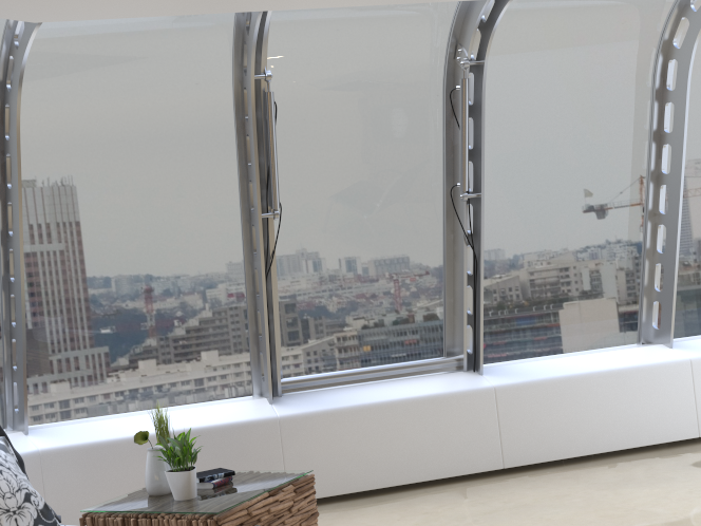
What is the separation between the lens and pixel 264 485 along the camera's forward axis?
4.89m

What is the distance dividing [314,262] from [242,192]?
724 millimetres

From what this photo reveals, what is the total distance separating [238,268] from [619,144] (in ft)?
9.62

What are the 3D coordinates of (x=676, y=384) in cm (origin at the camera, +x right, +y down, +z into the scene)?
(235, 89, 694)

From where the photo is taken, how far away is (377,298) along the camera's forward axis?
673 centimetres

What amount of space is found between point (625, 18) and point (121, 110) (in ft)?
11.4

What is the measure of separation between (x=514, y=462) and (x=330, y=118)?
2.68 meters

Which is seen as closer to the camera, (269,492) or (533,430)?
(269,492)

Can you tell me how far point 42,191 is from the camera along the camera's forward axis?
5.88 meters

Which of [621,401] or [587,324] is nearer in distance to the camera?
[621,401]

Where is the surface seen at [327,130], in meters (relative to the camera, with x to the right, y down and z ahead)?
(-0.16, -0.89, 6.35)

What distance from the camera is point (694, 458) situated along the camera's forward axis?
6490 millimetres

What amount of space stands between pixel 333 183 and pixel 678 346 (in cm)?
294

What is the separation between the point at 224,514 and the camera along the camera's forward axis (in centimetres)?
437

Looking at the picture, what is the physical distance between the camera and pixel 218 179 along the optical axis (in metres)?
6.20

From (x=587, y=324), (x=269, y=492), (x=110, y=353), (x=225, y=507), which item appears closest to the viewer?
(x=225, y=507)

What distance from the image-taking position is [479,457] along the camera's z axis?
649cm

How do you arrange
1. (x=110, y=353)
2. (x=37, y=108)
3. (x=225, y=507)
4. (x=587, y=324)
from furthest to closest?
1. (x=587, y=324)
2. (x=110, y=353)
3. (x=37, y=108)
4. (x=225, y=507)

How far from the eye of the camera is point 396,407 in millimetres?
6348

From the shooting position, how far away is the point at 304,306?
6.58m

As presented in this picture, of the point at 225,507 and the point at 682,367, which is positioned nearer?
the point at 225,507

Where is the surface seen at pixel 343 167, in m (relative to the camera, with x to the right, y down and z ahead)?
(-0.05, -0.65, 6.44)

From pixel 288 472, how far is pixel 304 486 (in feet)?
0.53
